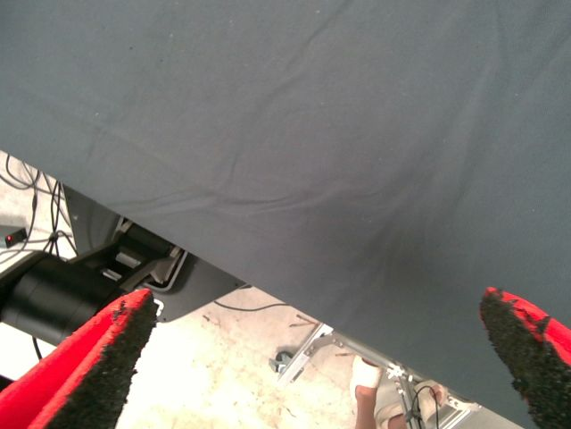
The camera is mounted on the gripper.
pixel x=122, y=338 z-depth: 0.076 m.
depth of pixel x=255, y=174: 0.304 m.
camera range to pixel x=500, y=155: 0.281 m.
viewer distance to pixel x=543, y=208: 0.293 m.
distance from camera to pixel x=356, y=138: 0.286 m.
